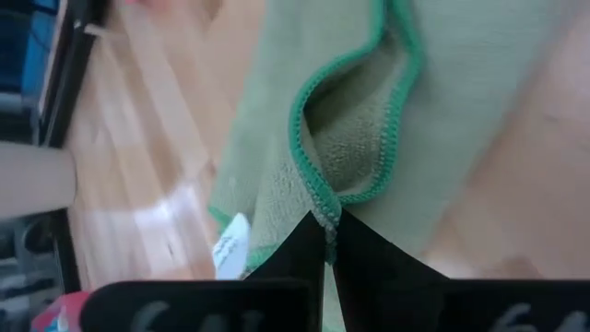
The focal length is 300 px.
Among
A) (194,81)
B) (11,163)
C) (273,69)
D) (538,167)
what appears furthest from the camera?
(11,163)

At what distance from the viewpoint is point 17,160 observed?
417 millimetres

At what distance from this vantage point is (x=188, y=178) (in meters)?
0.25

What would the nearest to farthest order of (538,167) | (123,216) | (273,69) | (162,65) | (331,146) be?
(538,167)
(331,146)
(273,69)
(162,65)
(123,216)

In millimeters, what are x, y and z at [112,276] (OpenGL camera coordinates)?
(-237, -137, -378)

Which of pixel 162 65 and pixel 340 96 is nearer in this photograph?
pixel 340 96

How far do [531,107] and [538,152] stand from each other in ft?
0.05

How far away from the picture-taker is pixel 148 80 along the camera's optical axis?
29.7 cm

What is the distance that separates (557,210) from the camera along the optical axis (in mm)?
99

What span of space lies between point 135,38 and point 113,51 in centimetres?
6.6

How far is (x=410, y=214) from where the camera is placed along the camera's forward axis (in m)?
0.13

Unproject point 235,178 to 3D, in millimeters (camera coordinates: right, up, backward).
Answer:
(-39, -6, -186)

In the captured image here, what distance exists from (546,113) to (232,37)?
185 millimetres

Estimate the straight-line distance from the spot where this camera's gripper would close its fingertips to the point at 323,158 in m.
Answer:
0.04

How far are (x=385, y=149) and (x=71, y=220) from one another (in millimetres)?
566

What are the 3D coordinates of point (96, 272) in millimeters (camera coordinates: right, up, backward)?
(-284, -146, -416)

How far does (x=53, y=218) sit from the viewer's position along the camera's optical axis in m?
0.50

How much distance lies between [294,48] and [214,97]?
0.283ft

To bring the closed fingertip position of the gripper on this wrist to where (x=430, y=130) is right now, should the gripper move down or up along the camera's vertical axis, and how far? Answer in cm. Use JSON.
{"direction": "up", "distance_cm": 3.5}

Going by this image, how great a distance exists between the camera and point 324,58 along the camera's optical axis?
6.00 inches

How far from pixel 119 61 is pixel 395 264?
0.39m

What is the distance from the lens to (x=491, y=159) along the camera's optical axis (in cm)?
11.1

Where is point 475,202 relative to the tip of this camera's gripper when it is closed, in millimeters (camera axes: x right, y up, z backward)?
(59, 6, -5)

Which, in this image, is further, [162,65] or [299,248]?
[162,65]

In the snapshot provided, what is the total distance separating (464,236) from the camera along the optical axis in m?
0.12

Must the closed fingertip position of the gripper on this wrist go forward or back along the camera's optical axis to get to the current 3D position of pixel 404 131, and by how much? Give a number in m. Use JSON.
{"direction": "forward", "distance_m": 0.021}

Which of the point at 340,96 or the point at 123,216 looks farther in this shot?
the point at 123,216
